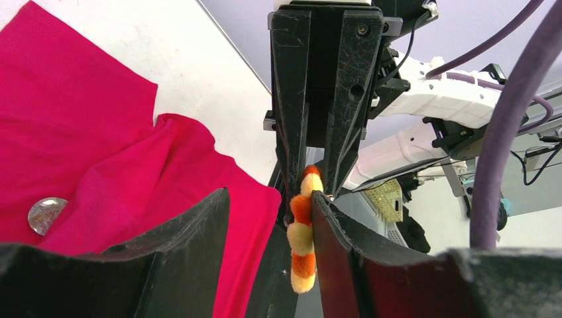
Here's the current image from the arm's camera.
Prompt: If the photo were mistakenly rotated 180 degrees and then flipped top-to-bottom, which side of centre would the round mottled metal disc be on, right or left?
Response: right

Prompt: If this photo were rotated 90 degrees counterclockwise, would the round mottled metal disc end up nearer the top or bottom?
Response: bottom

